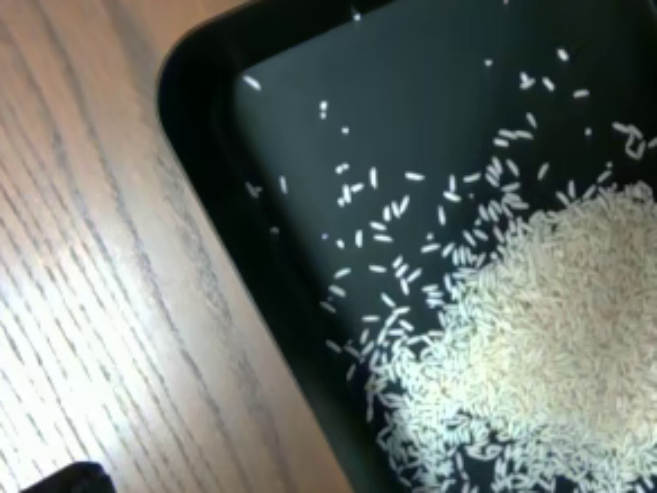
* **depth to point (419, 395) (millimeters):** 269
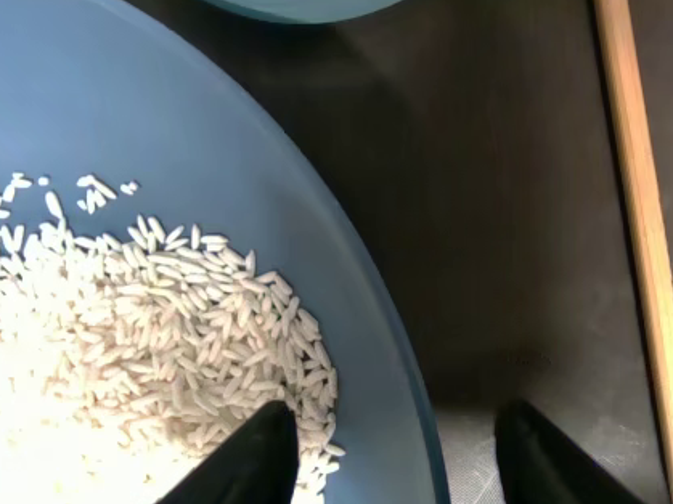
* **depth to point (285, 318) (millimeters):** 121
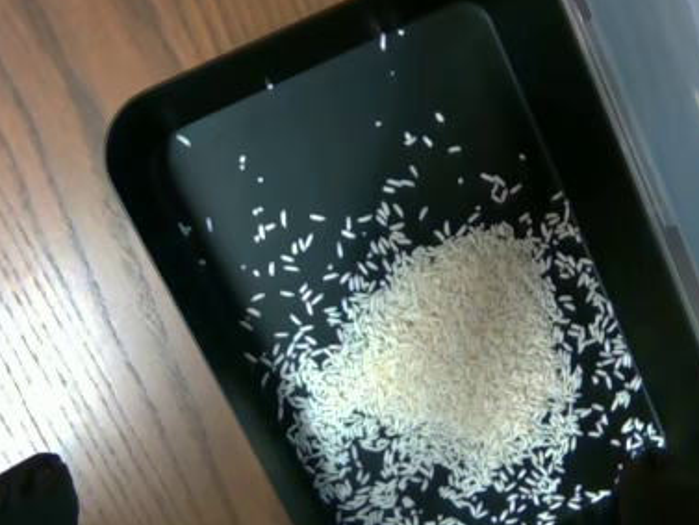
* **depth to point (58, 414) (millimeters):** 258
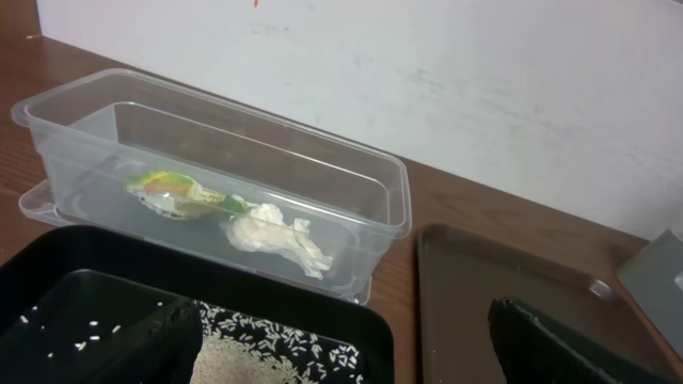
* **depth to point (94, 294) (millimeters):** 261
